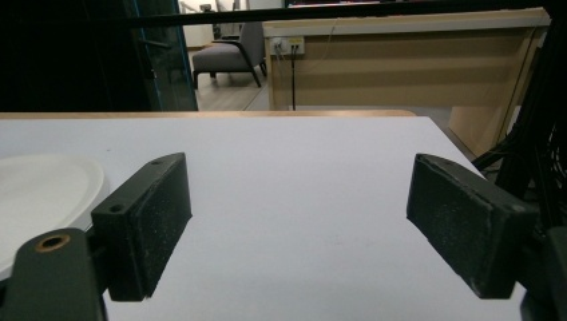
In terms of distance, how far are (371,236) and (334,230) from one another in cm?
2.3

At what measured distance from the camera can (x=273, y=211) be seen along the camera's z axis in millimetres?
216

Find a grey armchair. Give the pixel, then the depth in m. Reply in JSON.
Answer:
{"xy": [230, 56], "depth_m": 3.103}

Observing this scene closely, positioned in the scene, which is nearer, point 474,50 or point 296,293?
point 296,293

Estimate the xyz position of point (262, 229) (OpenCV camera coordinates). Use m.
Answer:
(-0.013, 0.047, 0.199)

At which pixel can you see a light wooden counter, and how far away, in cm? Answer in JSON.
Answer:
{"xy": [401, 60], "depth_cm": 137.9}

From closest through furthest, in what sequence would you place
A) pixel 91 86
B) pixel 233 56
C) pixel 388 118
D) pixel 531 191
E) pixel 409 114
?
pixel 388 118, pixel 409 114, pixel 531 191, pixel 91 86, pixel 233 56

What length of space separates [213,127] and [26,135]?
10.12 inches

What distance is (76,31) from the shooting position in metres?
1.151

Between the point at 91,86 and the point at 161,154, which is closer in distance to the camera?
the point at 161,154

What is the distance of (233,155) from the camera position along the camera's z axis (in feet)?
0.989

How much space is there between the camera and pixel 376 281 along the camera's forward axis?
0.156 meters

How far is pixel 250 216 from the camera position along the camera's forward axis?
0.213 meters

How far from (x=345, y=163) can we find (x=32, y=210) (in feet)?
0.837

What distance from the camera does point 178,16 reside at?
1.042 metres

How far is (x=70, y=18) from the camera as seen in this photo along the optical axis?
114.3 centimetres

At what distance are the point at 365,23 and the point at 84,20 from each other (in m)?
1.155

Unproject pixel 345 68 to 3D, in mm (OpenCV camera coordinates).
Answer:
(311, -450, 1428)

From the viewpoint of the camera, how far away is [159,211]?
0.257 feet

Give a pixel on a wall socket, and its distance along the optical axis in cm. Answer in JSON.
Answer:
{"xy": [288, 44], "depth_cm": 139.7}
